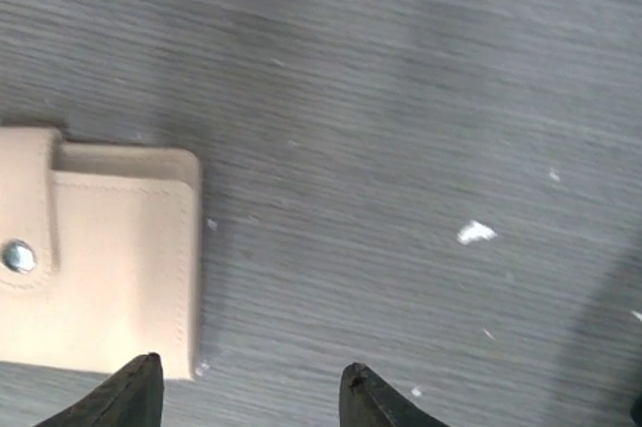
left or right of the jaws: the card holder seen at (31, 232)
Answer:
Left, as far as I can tell.
Would the hand remain short of the card holder following a 10 cm forward move along its axis?
Answer:
no
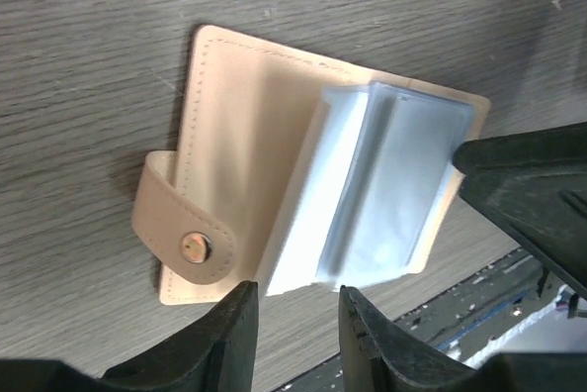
left or right of the jaws: the tan card holder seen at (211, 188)
Answer:
Left, as far as I can tell.
Would the hand remain short of the tan card holder following a 7.4 cm forward move along its axis?
Answer:
no
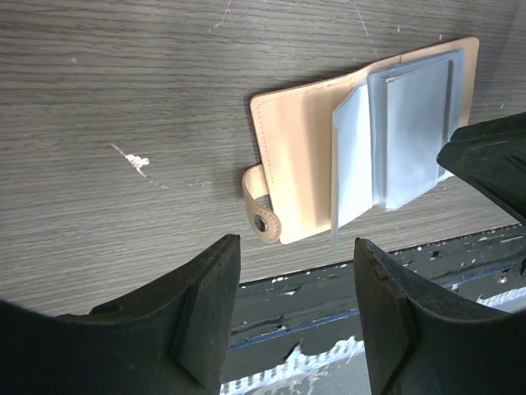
Would the hand remain short of the tan card holder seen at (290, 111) following a 20 cm forward move along its axis?
Answer:
no
